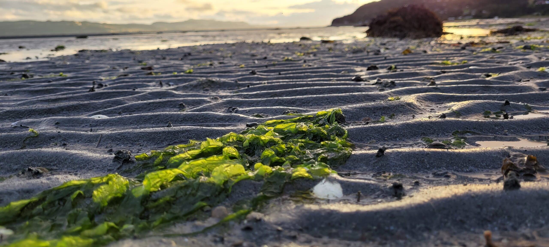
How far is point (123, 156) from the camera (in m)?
0.49
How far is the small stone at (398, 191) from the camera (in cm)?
37.4
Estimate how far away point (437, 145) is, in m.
0.49
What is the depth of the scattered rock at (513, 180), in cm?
34.9
